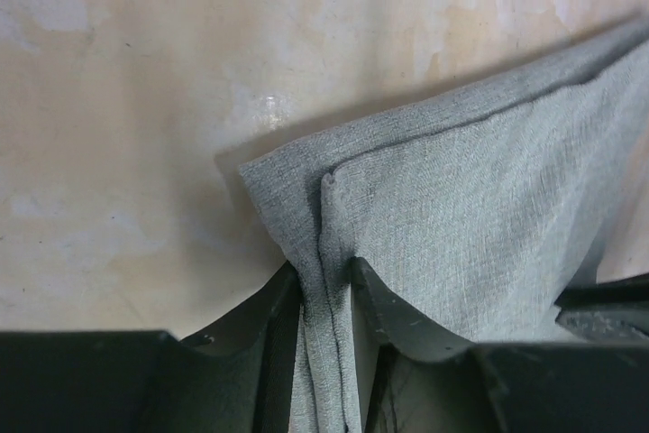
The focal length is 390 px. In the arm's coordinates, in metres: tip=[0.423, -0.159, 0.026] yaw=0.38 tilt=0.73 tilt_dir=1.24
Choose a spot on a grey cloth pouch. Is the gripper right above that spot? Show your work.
Grey cloth pouch: pixel (457, 188)
Spot straight below the gripper: (324, 267)
Offset right in the picture ≈ 0.069 m
Offset up in the picture ≈ 0.022 m
Picture right, in the arm's axes = (cos(yaw), sin(yaw)) = (cos(0.38), sin(0.38)) = (0.929, 0.371)
Picture up, in the arm's axes = (-sin(yaw), cos(yaw)) = (-0.371, 0.929)
Move = offset right * picture right + offset up * picture up = 0.069 * (0.929, 0.371) + 0.022 * (-0.371, 0.929) = (0.056, 0.046) m
New position = tip + move = (0.423, -0.159) + (0.056, 0.046) = (0.479, -0.113) m
Length of the move = sqrt(0.056^2 + 0.046^2) = 0.072 m
Lined up (within 0.02 m)? 0.072 >= 0.02, so no
